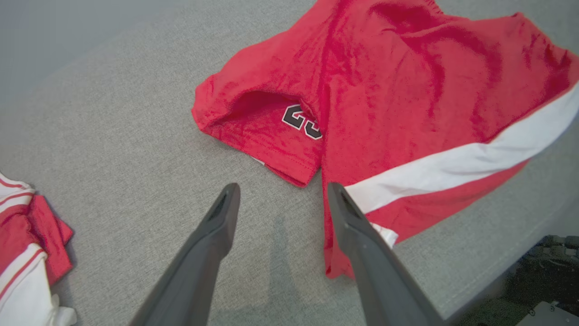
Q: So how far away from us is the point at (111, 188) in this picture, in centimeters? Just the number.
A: 20.1
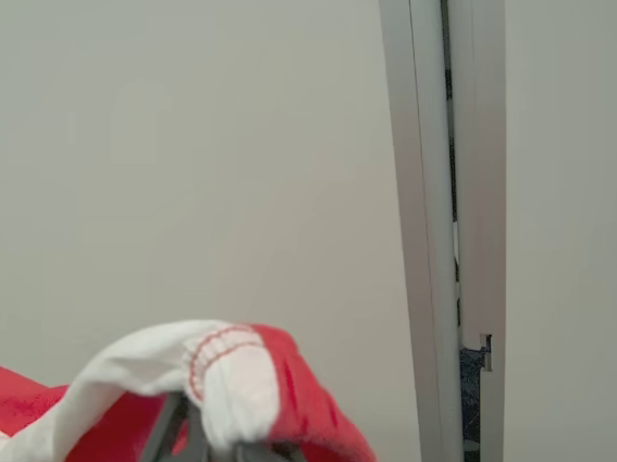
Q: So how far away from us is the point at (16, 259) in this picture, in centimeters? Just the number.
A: 53.5
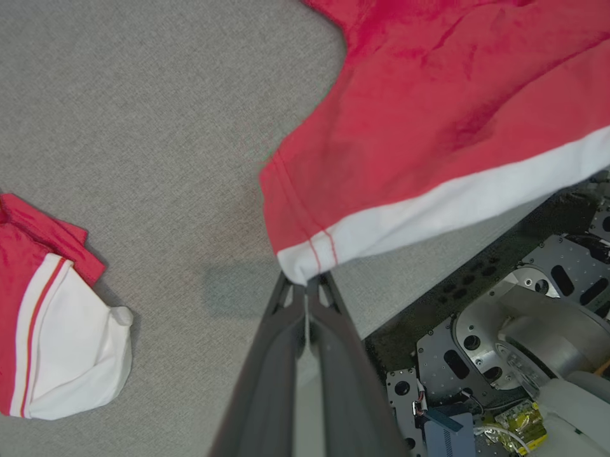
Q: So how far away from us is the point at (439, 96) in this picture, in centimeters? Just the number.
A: 20.9
